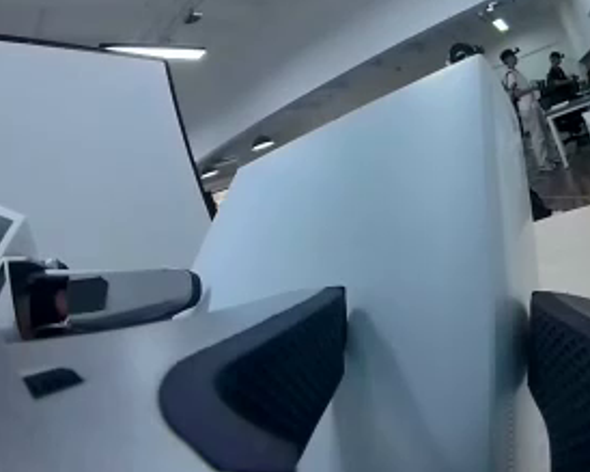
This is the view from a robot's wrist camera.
Query: What distance separates the spot at [270, 65] from the spot at [545, 169]?
Options: 2.70m | 4.14m
Result: 4.14m
Query: Find out if the spot at [511, 11] is farther than 2.6m from the camera
Options: Yes | No
Result: Yes
Query: Not the pixel distance, the real one: how far is the spot at [334, 102] from the spot at [511, 11]?
Options: 1.53m | 3.26m
Result: 3.26m
Query: Work out how far the spot at [334, 102] is from the camera's viewpoint.
Options: 11.18m | 7.54m | 5.09m
Result: 5.09m
